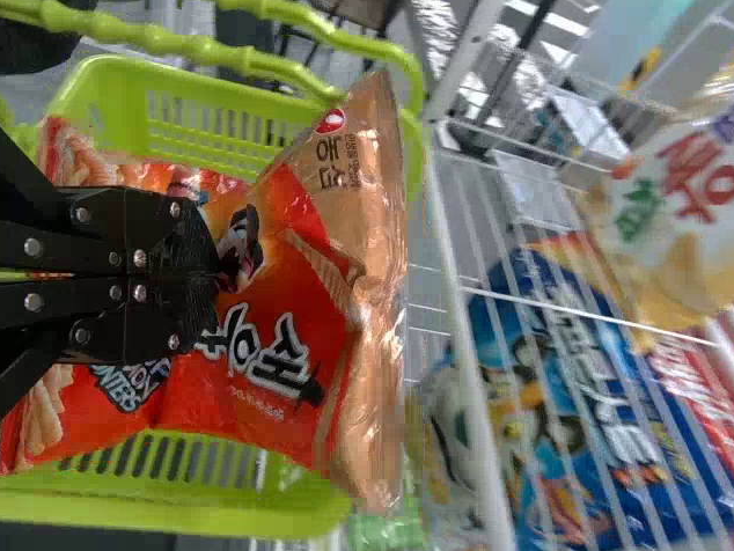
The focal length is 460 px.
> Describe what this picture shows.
A black gripper holds a red-orange snack bag over a lime green basket, next to a white wire rack holding more colourful snack bags.
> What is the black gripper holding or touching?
It is gripping a shiny red-orange snack bag with Korean lettering.
> Which is the more faraway one, the basket near 246,524 or the spot at 712,116?
The spot at 712,116
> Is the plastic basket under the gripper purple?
No, the basket is lime green.
> how far apart the spot at 712,116 and the spot at 623,180
I need it in mm.
79 mm
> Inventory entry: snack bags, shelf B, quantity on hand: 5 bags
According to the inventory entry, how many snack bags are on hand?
The entry lists 5 bags on hand.
> How far does the camera sit from the spot at 184,263? I need it in mm.
150 mm
